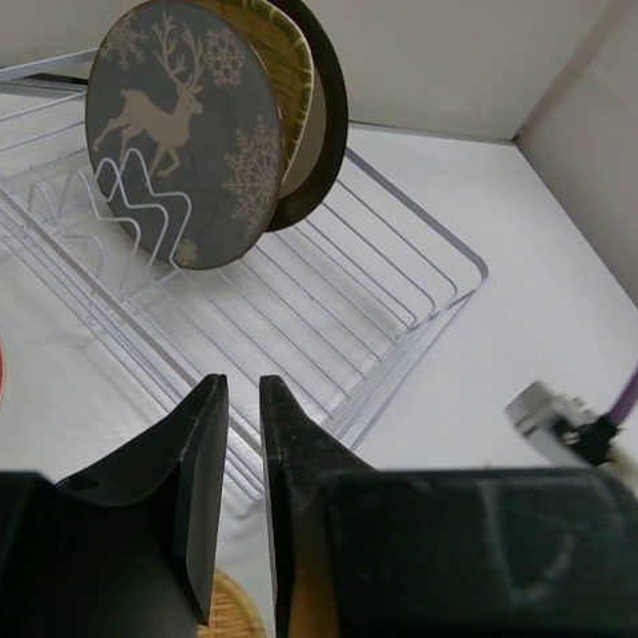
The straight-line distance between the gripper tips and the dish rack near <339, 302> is 42 centimetres.
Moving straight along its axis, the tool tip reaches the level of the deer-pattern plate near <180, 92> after 32 centimetres.
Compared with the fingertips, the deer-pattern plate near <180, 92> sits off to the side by 6 centimetres to the left.
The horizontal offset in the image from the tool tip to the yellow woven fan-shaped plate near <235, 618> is 1 centimetre to the left.
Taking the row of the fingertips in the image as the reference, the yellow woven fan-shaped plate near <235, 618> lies below it.
